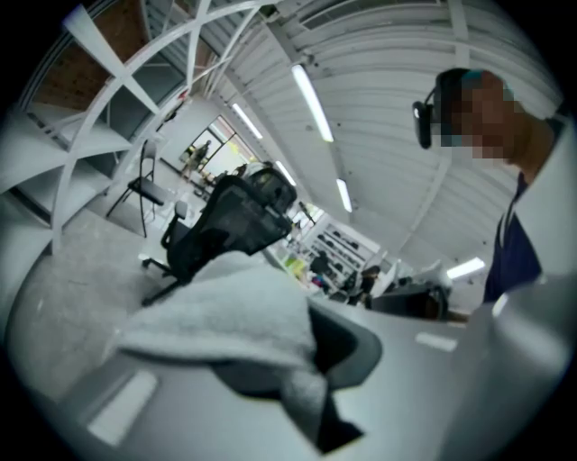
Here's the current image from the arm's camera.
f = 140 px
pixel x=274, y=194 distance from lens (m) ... 0.67
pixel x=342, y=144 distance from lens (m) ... 2.20
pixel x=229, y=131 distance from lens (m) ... 4.03
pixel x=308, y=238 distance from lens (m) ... 4.60
